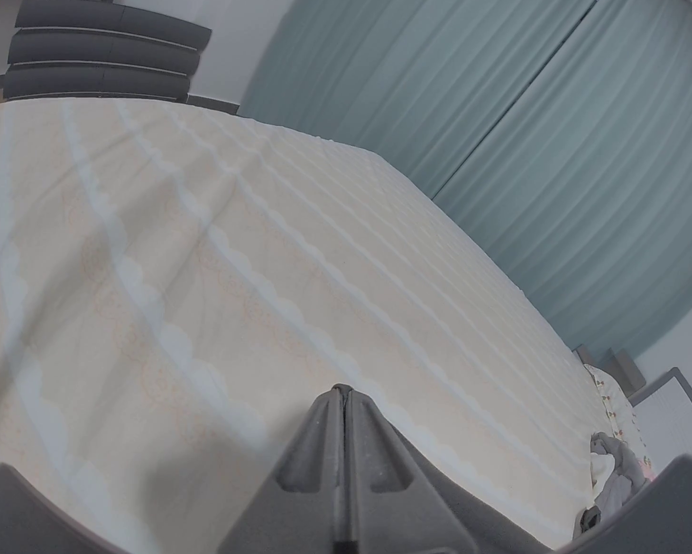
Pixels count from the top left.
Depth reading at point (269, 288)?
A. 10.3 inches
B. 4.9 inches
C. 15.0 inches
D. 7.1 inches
D.

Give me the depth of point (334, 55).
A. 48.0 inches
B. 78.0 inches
A.

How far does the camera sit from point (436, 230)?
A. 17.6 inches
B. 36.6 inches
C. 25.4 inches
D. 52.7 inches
C.

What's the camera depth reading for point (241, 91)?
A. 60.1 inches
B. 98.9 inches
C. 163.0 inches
A.

